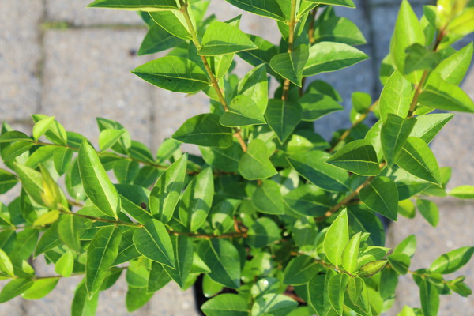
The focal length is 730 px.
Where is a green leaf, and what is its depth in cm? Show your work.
Position in the image: (97, 182)
Edges: (80, 144), (115, 217)
Size in the image = √((115 − 80)² + (217 − 144)²) = 81 px
Real size ≈ 5.9 cm
Distance = focal length × real size ÷ size in the image = 730 × 5.9 ÷ 81 = 53.2 cm
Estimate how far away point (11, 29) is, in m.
1.176
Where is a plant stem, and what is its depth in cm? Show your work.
Position in the image: (140, 226)
Edges: (59, 210), (246, 235)
Size in the image = √((246 − 59)² + (235 − 210)²) = 189 px
Real size ≈ 14.1 cm
Distance = focal length × real size ÷ size in the image = 730 × 14.1 ÷ 189 = 54.5 cm
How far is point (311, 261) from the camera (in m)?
0.658
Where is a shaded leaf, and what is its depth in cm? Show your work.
Position in the image: (155, 242)
Edges: (142, 227), (174, 268)
Size in the image = √((174 − 142)² + (268 − 227)²) = 52 px
Real size ≈ 3.8 cm
Distance = focal length × real size ÷ size in the image = 730 × 3.8 ÷ 52 = 53.3 cm
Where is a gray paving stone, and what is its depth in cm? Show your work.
Position in the image: (95, 81)
Edges: (46, 32), (152, 137)
Size in the image = √((152 − 46)² + (137 − 32)²) = 149 px
Real size ≈ 23.1 cm
Distance = focal length × real size ÷ size in the image = 730 × 23.1 ÷ 149 = 113.2 cm
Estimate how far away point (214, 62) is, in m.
0.567
